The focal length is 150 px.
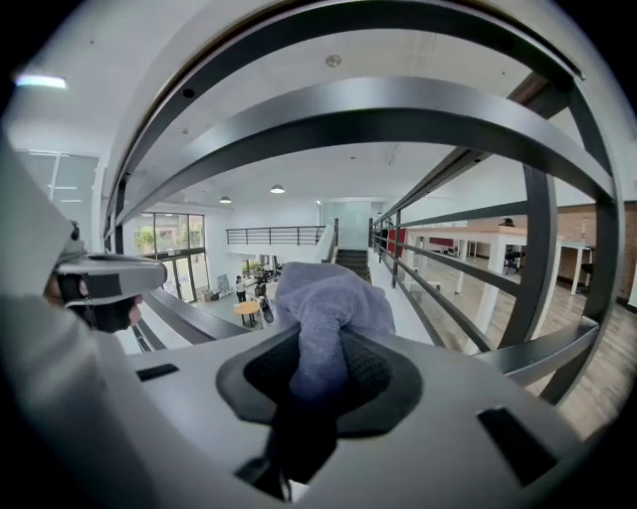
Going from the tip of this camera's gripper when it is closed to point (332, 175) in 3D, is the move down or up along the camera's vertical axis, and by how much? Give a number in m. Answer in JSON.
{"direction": "up", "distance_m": 3.209}

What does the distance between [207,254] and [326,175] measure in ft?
23.41

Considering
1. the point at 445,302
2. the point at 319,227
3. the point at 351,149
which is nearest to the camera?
the point at 445,302

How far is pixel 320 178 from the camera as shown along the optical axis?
237.83 inches

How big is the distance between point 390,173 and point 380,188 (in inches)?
28.65

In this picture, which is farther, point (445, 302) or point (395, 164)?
point (395, 164)

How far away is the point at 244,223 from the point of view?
775.1 centimetres

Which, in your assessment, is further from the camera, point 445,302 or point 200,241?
point 200,241

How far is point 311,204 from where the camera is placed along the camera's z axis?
21.793ft

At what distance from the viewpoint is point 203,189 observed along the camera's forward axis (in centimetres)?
499.2

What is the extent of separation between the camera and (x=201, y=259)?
671.6cm

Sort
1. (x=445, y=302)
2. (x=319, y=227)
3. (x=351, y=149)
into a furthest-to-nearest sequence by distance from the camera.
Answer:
1. (x=319, y=227)
2. (x=351, y=149)
3. (x=445, y=302)

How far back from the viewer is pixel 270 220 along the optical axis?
7310 mm

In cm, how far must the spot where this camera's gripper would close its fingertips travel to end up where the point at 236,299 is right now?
865.1

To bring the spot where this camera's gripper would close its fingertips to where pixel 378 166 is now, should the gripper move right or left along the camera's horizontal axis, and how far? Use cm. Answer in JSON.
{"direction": "right", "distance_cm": 237.6}

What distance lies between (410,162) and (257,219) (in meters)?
7.49

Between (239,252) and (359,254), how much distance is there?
6.43 metres

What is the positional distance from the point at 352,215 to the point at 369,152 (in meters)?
3.31

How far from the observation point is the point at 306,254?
266.43 inches

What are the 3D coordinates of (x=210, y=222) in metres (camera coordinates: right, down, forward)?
(-5.834, -1.527, 6.955)

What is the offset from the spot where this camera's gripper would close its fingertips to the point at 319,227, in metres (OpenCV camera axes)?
(0.037, -1.088, 6.433)

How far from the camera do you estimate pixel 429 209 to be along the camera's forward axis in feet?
16.37

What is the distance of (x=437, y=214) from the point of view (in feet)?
16.02

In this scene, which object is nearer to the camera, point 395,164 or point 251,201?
point 395,164

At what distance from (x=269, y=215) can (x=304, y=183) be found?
7.977 feet

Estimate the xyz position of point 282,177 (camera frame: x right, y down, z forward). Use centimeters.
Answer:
(-170.0, -336.0, 637.4)

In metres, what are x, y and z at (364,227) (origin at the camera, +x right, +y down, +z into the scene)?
(2.298, -1.188, 7.350)
